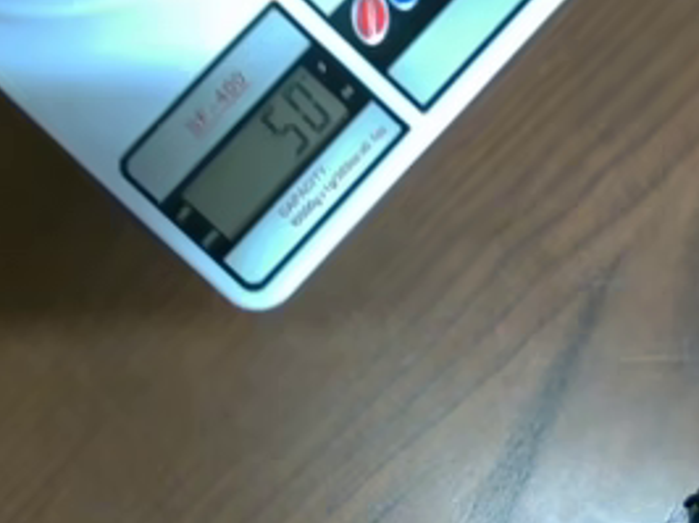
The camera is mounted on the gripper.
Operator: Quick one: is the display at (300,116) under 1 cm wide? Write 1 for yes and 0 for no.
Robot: 0
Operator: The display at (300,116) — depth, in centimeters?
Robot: 25.2 cm
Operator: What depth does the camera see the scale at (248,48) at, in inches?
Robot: 9.8 in
